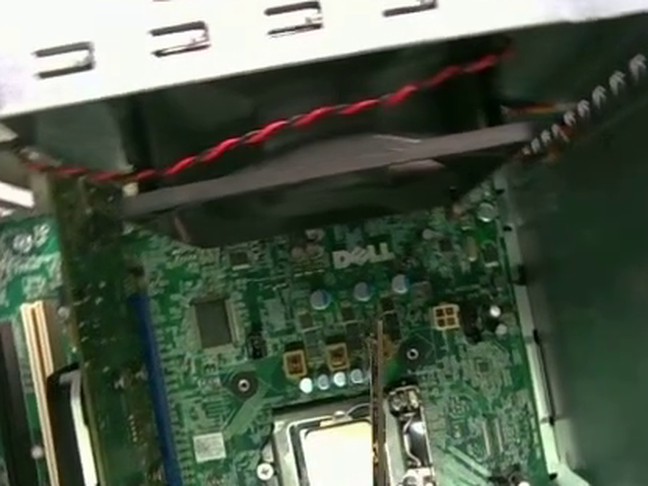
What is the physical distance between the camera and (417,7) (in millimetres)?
120

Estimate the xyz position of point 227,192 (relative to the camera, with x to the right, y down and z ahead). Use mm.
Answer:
(-20, -10, 131)

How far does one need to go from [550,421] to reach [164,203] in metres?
0.22

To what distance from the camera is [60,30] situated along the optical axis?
12.0 cm

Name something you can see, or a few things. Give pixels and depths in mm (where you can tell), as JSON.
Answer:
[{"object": "ram", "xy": [384, 399]}, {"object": "socket", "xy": [336, 460], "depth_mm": 259}]

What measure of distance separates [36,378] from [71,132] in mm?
157

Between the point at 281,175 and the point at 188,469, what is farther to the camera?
the point at 188,469

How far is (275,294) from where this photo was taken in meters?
0.27

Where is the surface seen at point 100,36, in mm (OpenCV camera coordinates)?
(-42, -39, 120)

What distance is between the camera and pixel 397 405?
265 millimetres

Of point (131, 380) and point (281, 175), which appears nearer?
point (281, 175)

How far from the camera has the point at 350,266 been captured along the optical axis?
0.27 meters

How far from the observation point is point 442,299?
0.27 metres

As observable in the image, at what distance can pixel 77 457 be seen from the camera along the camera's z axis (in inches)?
7.80

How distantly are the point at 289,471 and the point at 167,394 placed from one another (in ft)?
0.20

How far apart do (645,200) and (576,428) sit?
4.69 inches

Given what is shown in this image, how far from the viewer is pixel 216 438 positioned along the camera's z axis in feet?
0.88
